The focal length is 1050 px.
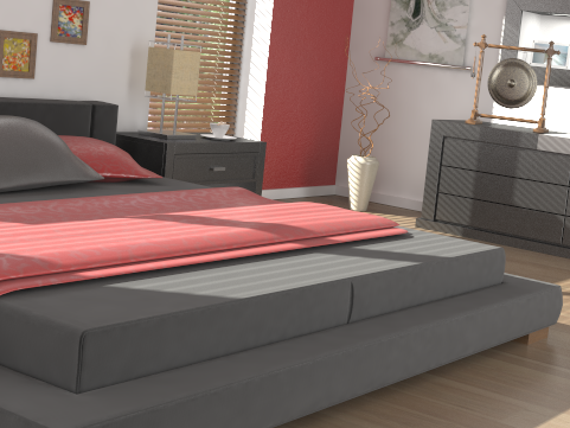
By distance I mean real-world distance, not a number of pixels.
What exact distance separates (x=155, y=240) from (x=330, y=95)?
3.94 meters

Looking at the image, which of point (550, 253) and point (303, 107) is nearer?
point (550, 253)

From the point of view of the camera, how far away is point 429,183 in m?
5.76

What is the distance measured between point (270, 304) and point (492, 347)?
3.74 feet

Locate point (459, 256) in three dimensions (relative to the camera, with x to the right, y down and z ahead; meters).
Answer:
(0.55, 0.14, 3.31)

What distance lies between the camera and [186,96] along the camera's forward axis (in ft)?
19.3

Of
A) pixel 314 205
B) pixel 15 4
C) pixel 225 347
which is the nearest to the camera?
pixel 225 347

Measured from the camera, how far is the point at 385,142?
659cm

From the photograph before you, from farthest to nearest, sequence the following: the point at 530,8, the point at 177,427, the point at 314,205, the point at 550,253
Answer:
1. the point at 530,8
2. the point at 550,253
3. the point at 314,205
4. the point at 177,427

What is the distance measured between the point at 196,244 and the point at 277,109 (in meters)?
3.47

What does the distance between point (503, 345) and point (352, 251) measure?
2.18 feet

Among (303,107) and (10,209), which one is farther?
(303,107)

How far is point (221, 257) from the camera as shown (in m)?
2.86

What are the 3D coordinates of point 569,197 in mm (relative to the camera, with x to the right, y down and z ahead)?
(1448, -83, 5248)

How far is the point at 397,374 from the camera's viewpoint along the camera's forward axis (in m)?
2.80

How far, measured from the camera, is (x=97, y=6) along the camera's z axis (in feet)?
16.3

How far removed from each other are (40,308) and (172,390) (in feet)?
1.09

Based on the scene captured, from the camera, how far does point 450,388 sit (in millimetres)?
2970

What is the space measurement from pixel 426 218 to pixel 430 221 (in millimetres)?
46

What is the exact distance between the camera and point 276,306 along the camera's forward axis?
259 cm

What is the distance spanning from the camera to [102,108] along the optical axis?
4846mm

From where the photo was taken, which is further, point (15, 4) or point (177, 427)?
point (15, 4)

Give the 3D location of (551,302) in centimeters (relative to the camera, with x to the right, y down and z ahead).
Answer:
(91, 31, 354)
